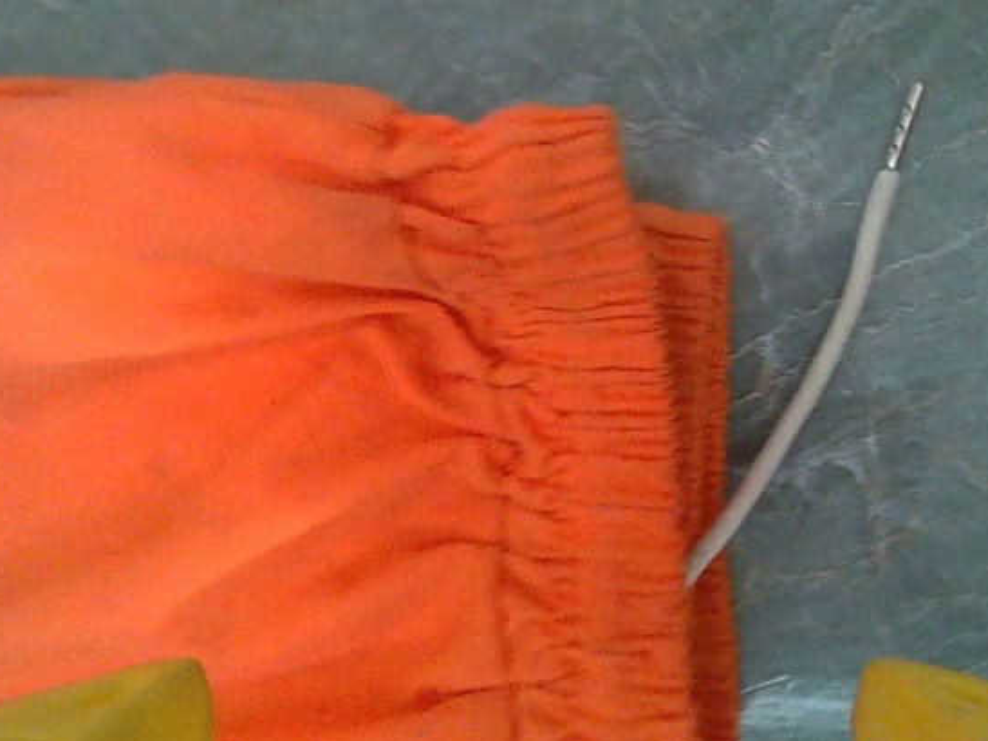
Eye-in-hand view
Question: A gripper sweeps horizontally across the image from the left edge to the right edge. Which does it pass first, the white drawstring near <824, 365> or the gathered elastic waistband near <578, 544>?
Answer: the gathered elastic waistband

Question: If the image were rotated 180 degrees, which side would the white drawstring near <824, 365> be on, left or right?
Answer: left

